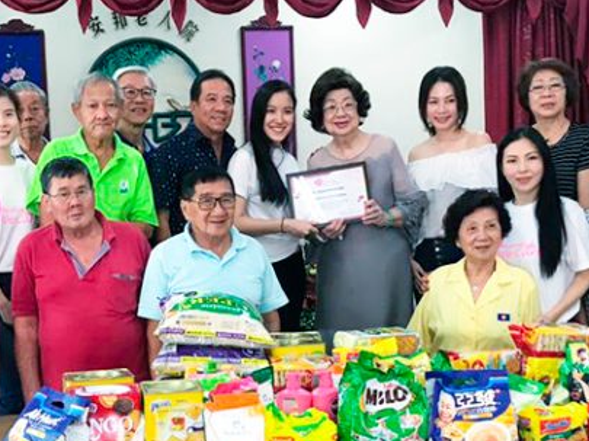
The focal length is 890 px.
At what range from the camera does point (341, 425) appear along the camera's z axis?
2049 mm

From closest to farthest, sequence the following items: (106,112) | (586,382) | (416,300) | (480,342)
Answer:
1. (586,382)
2. (480,342)
3. (106,112)
4. (416,300)

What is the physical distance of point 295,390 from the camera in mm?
2117

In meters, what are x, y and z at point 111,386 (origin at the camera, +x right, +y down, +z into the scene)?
(-0.45, 0.41, 2.15)

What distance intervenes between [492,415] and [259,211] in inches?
65.1

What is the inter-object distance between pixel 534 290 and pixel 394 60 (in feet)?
18.2

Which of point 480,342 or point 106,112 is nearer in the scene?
point 480,342

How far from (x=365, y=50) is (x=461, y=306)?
18.1 feet

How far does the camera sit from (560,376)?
2339mm

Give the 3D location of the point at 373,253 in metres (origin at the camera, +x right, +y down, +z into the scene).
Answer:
(0.30, 0.13, 3.39)

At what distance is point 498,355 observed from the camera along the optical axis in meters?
2.45

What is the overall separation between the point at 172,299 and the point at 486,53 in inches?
192

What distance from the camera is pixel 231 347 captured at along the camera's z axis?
2465 millimetres

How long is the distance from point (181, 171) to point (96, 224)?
2.57 feet

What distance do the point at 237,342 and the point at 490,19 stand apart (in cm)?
499

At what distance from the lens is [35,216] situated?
132 inches

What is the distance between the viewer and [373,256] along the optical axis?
3390 mm

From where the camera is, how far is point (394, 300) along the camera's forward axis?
3.42m

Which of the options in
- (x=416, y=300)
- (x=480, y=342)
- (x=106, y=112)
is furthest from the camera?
(x=416, y=300)

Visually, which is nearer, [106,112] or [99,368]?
[99,368]

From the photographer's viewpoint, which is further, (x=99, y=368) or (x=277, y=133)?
(x=277, y=133)

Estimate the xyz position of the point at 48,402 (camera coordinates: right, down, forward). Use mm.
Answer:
(-566, 418, 1998)

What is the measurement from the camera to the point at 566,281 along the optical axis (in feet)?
10.3
